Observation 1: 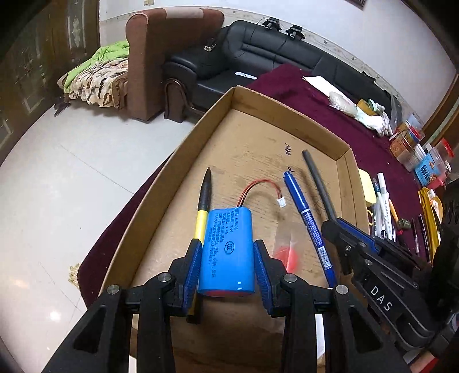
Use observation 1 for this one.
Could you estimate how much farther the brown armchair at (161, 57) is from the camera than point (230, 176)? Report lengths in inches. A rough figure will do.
27 in.
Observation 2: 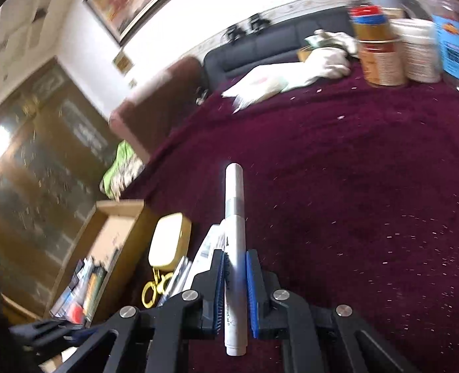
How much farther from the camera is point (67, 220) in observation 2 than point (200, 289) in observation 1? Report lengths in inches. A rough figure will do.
86 in.
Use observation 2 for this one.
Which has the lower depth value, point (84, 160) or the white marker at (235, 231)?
The white marker at (235, 231).
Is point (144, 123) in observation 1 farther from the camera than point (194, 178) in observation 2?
Yes.
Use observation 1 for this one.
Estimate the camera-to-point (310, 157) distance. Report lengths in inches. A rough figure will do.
7 in.
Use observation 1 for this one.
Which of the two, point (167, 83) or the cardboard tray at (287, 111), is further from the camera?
Point (167, 83).
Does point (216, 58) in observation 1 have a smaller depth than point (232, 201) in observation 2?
No.
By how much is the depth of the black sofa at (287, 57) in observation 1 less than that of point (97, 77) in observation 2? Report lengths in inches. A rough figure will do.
45 in.
